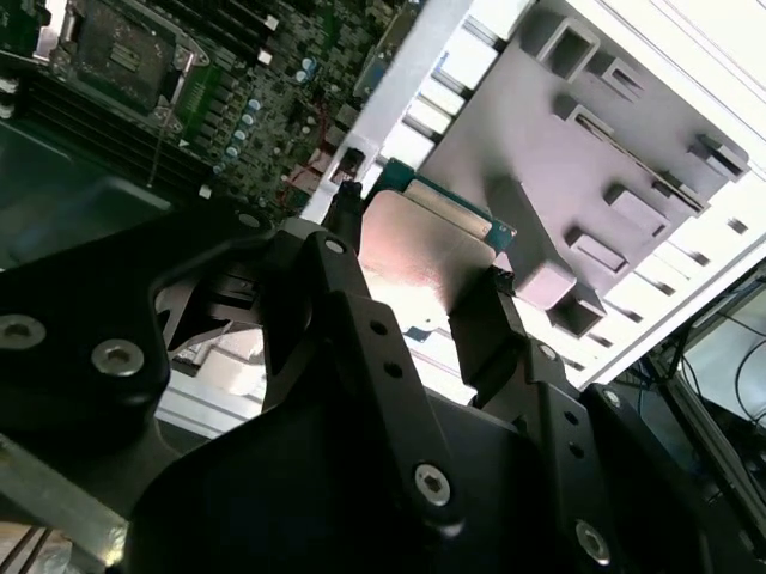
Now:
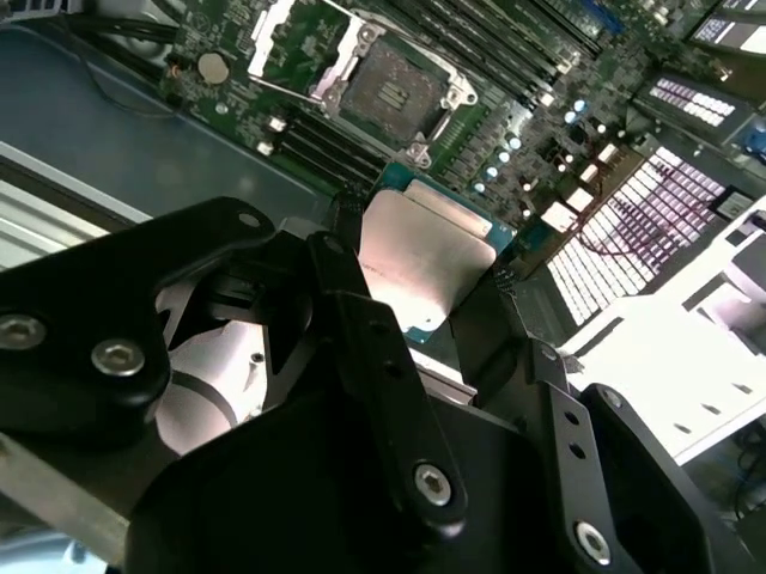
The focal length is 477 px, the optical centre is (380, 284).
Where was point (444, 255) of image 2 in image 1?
moved
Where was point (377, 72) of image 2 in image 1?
[101, 32]
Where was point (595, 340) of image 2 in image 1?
hidden
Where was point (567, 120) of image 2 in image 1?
[300, 79]
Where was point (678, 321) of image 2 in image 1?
hidden
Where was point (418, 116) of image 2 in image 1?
[154, 78]
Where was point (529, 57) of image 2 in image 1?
[249, 15]
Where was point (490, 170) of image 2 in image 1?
[236, 133]
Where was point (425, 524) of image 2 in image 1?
on the gripper
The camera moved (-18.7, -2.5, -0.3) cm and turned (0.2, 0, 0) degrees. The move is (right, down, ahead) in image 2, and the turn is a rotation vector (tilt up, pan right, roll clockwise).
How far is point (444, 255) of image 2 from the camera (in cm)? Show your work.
In image 1: it moved, so can't triangulate
Depth ~ 14.2 cm
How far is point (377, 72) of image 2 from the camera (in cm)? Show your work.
In image 1: (101, 32)
Lens distortion: small
Corrected for the turn = (101, 32) rotated by (-0.2, 0, 0) degrees = (102, 34)
Parallax in x = 102 - 377 = -275 px
Pixels from centre = 102 - 380 = -278 px
Depth = (focal length * move right - pixels from centre * move ahead) / parallax = (477 * (-18.7) - (-278) * (-0.3)) / (-275) = (-8919.9 - 83.4) / (-275) = -9003.3 / (-275) = 32.7 cm
